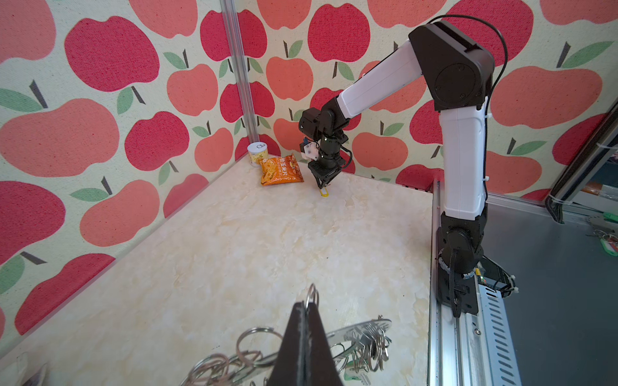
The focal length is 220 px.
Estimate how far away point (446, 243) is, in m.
0.479
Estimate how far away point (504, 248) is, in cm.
52.2
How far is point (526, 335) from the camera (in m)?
0.388
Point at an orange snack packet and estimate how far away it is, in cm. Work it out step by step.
Pixel: (282, 170)
Edges: (263, 171), (299, 168)
Size in the image = √((299 - 263)² + (171 - 168)²) = 36 px
Real size ≈ 12.8 cm
Distance from the camera = focal length × real size / size in the image = 220 × 12.8 / 36 = 78.2 cm
